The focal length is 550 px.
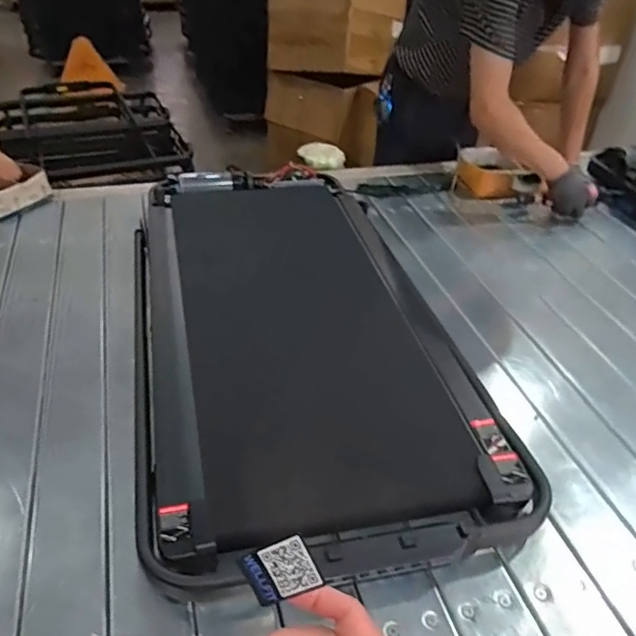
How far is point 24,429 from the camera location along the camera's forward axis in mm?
840

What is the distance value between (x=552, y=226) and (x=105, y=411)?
129.6 centimetres

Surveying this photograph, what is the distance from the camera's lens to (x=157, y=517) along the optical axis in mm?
637

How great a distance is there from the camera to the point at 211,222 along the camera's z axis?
1290mm

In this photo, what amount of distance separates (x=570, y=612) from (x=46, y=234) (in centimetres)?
139.7

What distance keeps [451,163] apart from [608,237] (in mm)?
519

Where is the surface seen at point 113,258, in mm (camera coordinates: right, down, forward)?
(-476, -129, 1288)

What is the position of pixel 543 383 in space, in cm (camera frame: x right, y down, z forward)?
(42.6, 13.0, 104.5)

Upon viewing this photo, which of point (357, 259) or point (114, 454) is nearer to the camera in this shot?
point (114, 454)

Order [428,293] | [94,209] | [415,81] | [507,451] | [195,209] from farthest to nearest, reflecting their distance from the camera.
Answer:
1. [415,81]
2. [94,209]
3. [195,209]
4. [428,293]
5. [507,451]

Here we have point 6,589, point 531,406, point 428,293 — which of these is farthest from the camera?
point 428,293

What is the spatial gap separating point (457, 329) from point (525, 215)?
2.078 ft

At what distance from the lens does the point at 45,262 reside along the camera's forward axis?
1.296 meters

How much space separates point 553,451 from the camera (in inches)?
34.67

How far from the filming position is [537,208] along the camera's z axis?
1.611 meters

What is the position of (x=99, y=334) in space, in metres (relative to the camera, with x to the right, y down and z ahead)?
(-0.427, 0.037, 1.062)

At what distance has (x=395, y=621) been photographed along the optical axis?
0.615 metres

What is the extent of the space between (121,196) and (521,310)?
1114 millimetres

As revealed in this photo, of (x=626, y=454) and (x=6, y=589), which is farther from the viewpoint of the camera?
(x=626, y=454)

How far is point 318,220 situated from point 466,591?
0.904m

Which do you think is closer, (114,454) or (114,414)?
(114,454)

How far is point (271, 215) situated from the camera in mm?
1347

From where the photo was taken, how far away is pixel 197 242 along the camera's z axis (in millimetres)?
1196
